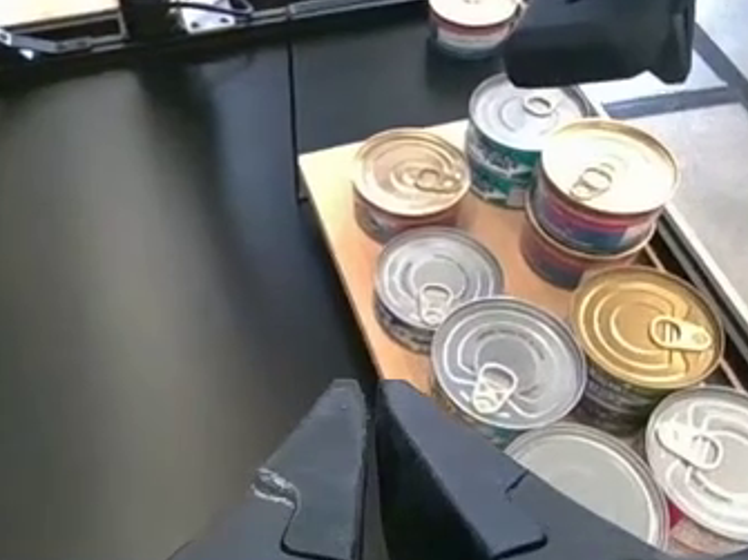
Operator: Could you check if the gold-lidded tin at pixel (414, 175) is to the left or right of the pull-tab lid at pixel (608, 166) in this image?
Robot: left
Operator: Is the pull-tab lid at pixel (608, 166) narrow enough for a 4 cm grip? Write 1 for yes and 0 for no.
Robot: 0
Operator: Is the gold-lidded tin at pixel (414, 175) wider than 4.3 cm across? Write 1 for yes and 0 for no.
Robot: 1
